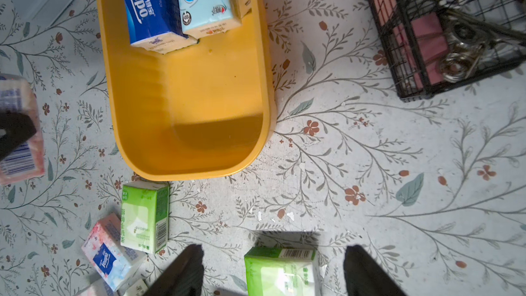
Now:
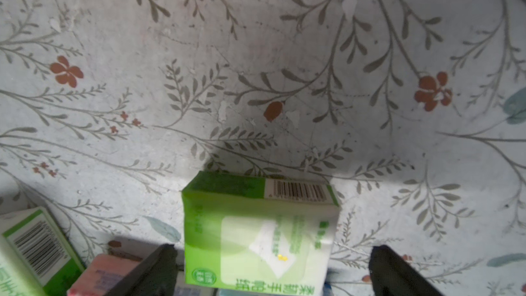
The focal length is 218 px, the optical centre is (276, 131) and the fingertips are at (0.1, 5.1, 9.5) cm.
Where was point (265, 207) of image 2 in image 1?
[279, 262]
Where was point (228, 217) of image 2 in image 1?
[263, 268]
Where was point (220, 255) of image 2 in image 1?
[262, 289]
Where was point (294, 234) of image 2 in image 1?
[293, 275]
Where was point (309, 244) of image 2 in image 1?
[301, 282]
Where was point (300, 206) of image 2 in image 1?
[294, 261]
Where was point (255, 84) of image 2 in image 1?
[271, 202]
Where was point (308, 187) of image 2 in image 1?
[301, 252]
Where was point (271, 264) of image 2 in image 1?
[286, 294]
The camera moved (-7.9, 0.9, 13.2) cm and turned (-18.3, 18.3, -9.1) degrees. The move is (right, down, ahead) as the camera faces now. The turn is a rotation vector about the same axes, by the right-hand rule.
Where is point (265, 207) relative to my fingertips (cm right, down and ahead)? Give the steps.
In image 1: (279, 262)
Lens distortion: small
With the camera's turn undone = (279, 262) rotated by (18.3, -18.3, 9.1) degrees = (197, 178)
Disparity in x = 197 − 265 = -68 px
Pixels from centre = 197 − 276 = -79 px
Depth = (focal length × move right − pixels from centre × move ahead) ÷ disparity = (218 × (-7.9) − (-79) × 13.2) ÷ (-68) = (-1722.2 − (-1042.8)) ÷ (-68) = -679.4 ÷ (-68) = 10.0 cm
Right of the camera ≈ -0.5 cm
Down from the camera ≈ 3.2 cm
From the fingertips = (right, down, depth) − fingertips = (-0.5, 3.2, 10.0) − (0.1, 5.1, 9.5) = (-0.6, -1.9, 0.5) cm
Between the fingers? maybe
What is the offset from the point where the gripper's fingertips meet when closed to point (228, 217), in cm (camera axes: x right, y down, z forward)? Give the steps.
In image 1: (263, 268)
Lens distortion: small, but non-square pixels can throw off triangulation
Depth by eye ≈ 9.8 cm
Right of the camera ≈ -2.1 cm
Down from the camera ≈ 3.6 cm
From the fingertips = (right, down, depth) − fingertips = (-2.1, 3.6, 9.8) − (0.1, 5.1, 9.5) = (-2.2, -1.5, 0.3) cm
Between the fingers? maybe
